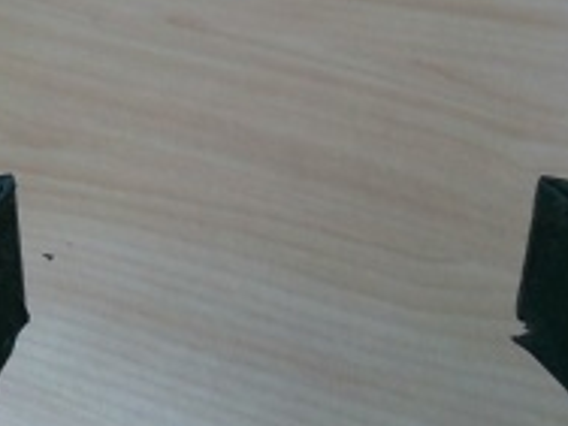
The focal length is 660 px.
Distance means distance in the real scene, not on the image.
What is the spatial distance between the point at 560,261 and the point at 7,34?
28.5 cm

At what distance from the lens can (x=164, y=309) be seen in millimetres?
211

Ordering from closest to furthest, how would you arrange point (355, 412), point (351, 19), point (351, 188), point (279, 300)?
point (355, 412) < point (279, 300) < point (351, 188) < point (351, 19)

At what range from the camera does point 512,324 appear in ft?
0.683

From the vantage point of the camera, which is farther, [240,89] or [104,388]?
[240,89]

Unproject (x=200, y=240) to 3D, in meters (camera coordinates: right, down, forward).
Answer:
(-0.029, 0.009, 0.227)

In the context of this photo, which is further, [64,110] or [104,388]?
[64,110]

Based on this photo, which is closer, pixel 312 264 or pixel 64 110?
pixel 312 264

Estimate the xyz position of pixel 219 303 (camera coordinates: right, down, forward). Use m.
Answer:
(-0.021, 0.029, 0.212)

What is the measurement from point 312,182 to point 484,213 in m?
0.060

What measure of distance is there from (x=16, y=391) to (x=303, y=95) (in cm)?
15.5

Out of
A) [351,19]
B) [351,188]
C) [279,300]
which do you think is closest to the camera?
[279,300]

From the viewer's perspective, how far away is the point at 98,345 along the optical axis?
0.666ft

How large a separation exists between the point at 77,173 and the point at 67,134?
0.074 ft

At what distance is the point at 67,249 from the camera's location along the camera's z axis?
22.5 centimetres

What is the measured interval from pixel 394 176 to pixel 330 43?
0.080 metres

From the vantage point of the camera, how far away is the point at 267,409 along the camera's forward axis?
0.629ft

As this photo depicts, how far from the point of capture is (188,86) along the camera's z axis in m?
0.275

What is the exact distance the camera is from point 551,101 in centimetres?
26.7

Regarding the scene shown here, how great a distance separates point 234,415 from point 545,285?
11.9cm

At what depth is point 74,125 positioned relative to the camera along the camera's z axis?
0.858 ft

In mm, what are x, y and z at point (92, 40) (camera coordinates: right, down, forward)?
(-90, -81, 296)

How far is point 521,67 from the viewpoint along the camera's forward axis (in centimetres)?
27.9
